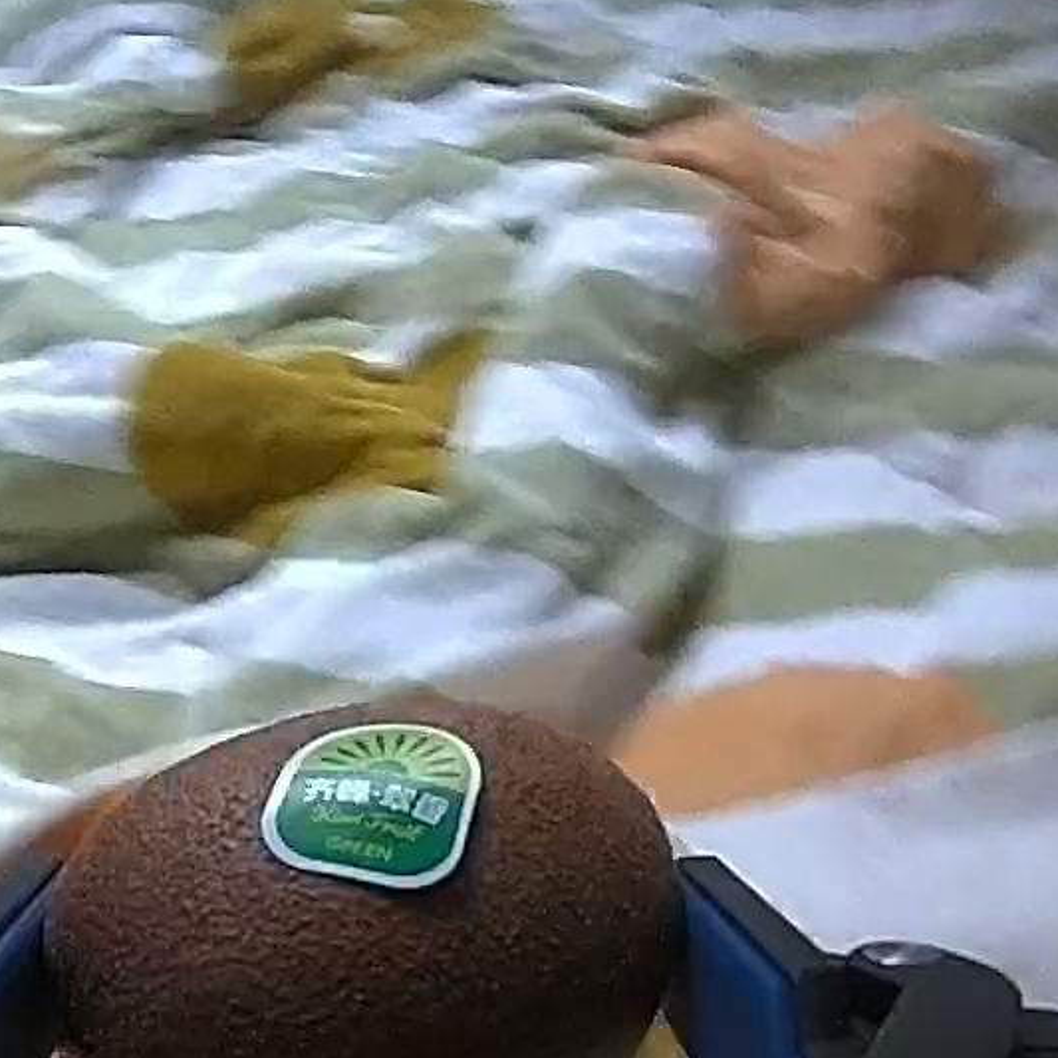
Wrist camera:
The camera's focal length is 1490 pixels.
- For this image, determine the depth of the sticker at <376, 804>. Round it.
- 0.12 metres, roughly.
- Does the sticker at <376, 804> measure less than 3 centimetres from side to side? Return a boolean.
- true
